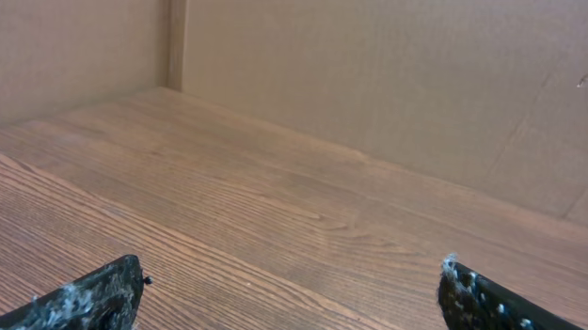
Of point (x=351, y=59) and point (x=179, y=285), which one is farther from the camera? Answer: Point (x=351, y=59) lies farther out.
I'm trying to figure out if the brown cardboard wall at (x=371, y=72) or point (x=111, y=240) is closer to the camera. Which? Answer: That would be point (x=111, y=240).
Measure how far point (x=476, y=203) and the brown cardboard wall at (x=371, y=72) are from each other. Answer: Around 29.5 centimeters.
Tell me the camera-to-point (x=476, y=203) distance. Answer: Estimated at 52.6 centimeters.
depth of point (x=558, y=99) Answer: About 48.0 centimeters.
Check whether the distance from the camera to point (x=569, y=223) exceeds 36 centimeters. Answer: Yes
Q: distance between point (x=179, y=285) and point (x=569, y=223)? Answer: About 64.0 centimeters.
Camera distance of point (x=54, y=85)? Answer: Maybe 50.6 centimeters.
